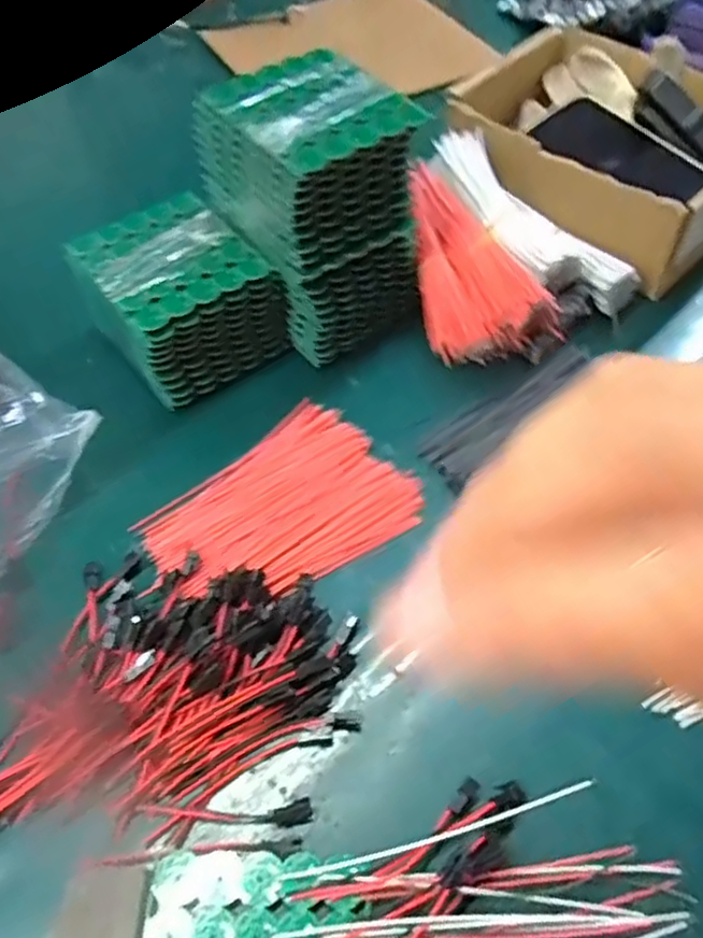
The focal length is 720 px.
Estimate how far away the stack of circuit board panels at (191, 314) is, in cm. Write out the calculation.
Opposite edges: (139, 211), (226, 386)
Actual size ≈ 13.5 cm
Apparent size = √((226 - 139)² + (386 - 211)²) = 195 px
Distance from the camera = focal length × actual size / apparent size = 720 × 13.5 / 195 = 49.8 cm
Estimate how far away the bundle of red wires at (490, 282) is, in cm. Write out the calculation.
Opposite edges: (422, 161), (457, 364)
Actual size ≈ 14.9 cm
Apparent size = √((457 - 422)² + (364 - 161)²) = 206 px
Distance from the camera = focal length × actual size / apparent size = 720 × 14.9 / 206 = 52.1 cm
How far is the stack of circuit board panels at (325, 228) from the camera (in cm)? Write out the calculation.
Opposite edges: (315, 50), (315, 367)
Actual size ≈ 21.6 cm
Apparent size = 367 - 50 = 317 px
Distance from the camera = focal length × actual size / apparent size = 720 × 21.6 / 317 = 49.1 cm
